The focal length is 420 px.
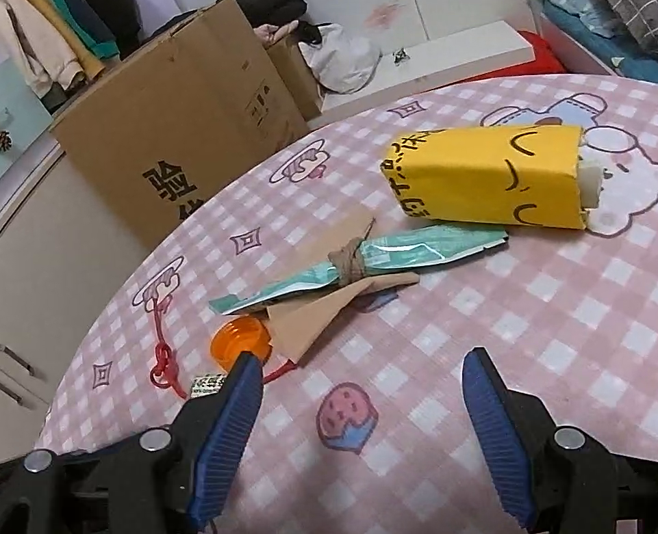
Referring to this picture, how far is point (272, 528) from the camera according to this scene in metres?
0.144

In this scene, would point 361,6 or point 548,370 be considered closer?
point 548,370

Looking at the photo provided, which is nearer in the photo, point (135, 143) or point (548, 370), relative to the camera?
point (548, 370)

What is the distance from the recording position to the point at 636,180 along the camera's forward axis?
0.168 meters

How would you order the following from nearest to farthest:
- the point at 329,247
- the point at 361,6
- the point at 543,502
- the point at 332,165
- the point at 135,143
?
the point at 543,502 → the point at 329,247 → the point at 332,165 → the point at 135,143 → the point at 361,6

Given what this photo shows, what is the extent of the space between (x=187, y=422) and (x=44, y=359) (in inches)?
34.28

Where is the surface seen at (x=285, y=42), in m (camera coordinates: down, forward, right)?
(-0.614, 1.043, -0.128)

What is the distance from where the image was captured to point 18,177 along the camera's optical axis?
0.815m

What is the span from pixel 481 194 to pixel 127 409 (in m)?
0.228

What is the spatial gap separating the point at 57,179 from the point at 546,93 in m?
0.997

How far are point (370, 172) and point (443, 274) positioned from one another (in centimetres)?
10.7

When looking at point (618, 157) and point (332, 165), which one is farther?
point (332, 165)

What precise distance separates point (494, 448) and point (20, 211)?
0.973 meters

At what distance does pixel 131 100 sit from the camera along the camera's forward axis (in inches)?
28.87

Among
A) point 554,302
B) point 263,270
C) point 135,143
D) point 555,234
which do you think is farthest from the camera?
point 135,143

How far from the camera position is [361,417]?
0.162 meters

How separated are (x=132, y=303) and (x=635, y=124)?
1.207ft

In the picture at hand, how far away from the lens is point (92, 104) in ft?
2.423

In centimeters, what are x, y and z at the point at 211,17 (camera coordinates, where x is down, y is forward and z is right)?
(-51.4, 74.5, -25.4)

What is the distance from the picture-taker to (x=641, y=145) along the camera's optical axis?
7.05 inches

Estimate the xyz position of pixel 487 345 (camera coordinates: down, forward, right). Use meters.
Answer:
(0.032, 0.157, 0.062)

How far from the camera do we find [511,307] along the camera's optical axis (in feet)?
0.534

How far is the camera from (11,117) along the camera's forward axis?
0.781m
